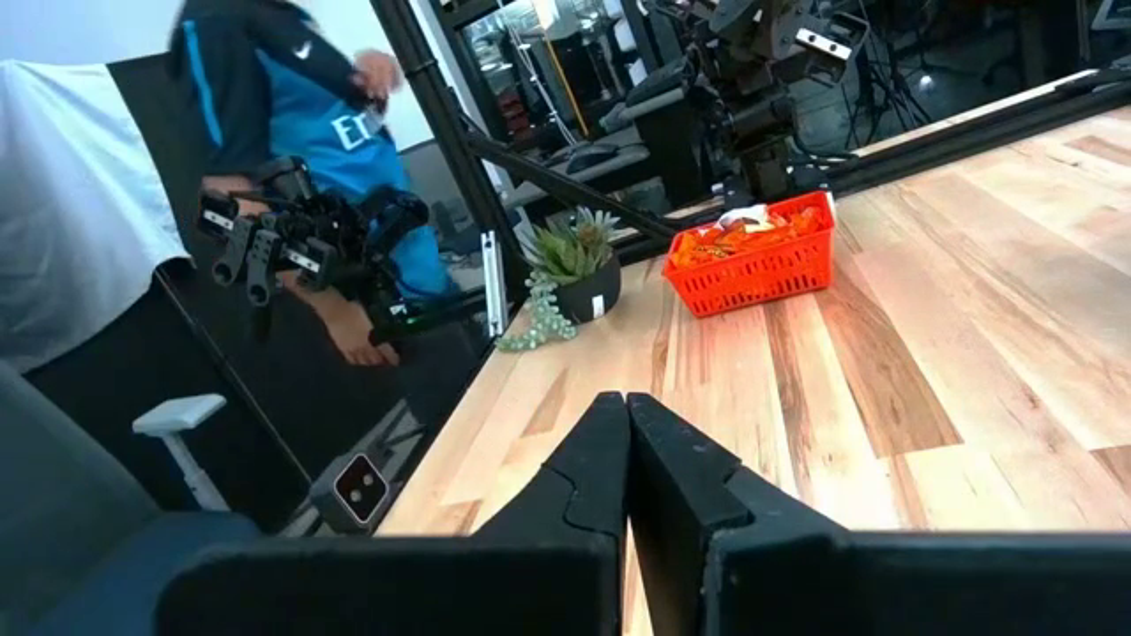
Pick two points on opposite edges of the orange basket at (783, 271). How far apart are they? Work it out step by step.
Actual span ≈ 14.3 cm
Opposite edges: (665, 276), (830, 237)
Apparent span = √((830 - 665)² + (276 - 237)²) = 170 px
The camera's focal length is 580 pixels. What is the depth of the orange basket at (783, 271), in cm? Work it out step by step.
Distance from the camera = focal length · actual span / apparent span = 580 · 14.3 / 170 = 48.8 cm
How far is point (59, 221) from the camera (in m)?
1.66
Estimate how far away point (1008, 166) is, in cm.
56.9
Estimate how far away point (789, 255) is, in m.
0.50
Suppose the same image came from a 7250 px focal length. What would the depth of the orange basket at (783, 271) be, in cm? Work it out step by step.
Distance from the camera = focal length · actual span / apparent span = 7250 · 14.3 / 170 = 609.9 cm
